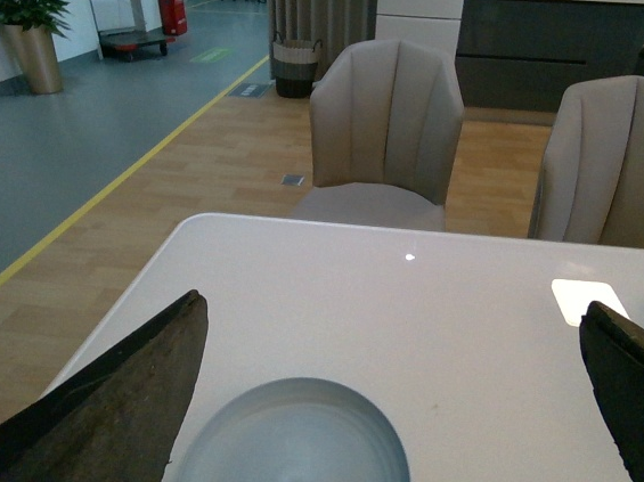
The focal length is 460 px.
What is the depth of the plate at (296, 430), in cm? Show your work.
True span: about 18.5 cm
Edges: (202, 430), (393, 430)
Apparent span = 393 - 202 = 191 px
Depth = focal length * true span / apparent span = 460 * 18.5 / 191 = 44.6 cm
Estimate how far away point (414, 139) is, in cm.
127.7
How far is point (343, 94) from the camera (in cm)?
122.2
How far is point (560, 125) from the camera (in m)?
1.07
